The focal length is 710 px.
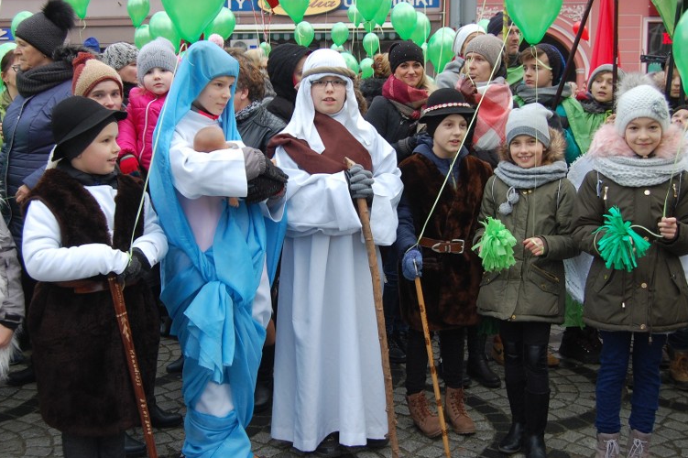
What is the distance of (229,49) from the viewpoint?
14.5 feet

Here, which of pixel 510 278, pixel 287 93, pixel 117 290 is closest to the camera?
pixel 117 290

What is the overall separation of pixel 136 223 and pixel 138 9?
7208 mm

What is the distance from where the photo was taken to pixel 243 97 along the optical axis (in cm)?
431

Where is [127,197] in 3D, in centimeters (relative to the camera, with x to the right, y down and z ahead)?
(-95, -14, 312)

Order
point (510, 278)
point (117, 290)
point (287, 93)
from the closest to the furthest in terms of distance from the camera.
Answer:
point (117, 290)
point (510, 278)
point (287, 93)

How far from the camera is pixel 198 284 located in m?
3.21

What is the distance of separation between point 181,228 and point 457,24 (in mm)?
11540

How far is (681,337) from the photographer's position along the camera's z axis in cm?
461

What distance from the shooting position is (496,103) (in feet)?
14.6

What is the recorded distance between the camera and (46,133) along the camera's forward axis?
407 centimetres

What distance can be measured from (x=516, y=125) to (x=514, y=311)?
935mm

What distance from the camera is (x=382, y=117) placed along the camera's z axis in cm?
494

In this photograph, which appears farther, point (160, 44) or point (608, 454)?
point (160, 44)

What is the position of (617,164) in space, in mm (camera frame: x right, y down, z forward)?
(1293, -305, 3365)

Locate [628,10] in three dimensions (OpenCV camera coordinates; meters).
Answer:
(7.50, -5.75, 18.73)

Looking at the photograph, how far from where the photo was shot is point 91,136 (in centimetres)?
296

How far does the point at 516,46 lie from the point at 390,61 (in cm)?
99

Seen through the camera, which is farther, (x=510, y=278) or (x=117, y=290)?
(x=510, y=278)

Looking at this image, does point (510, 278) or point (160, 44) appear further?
point (160, 44)

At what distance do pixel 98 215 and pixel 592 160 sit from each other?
2.43 m

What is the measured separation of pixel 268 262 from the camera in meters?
3.53

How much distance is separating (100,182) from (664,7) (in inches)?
141
